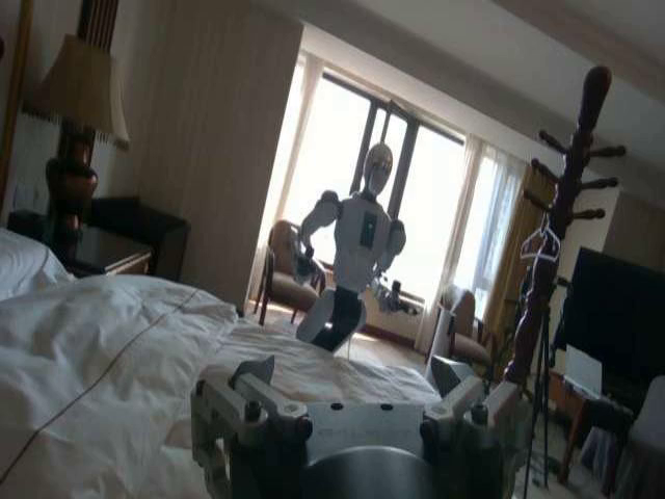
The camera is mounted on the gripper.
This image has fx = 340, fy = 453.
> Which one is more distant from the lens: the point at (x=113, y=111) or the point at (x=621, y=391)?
the point at (x=621, y=391)
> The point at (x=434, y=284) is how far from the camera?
about 4.81m
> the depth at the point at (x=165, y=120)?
about 3.07m
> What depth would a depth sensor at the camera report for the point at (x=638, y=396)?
about 3.49m
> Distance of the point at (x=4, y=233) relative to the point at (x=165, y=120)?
about 2.10m
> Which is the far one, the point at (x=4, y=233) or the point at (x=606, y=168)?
the point at (x=606, y=168)
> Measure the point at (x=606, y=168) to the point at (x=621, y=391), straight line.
about 1.82m
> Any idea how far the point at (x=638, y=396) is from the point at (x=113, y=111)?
about 4.91m
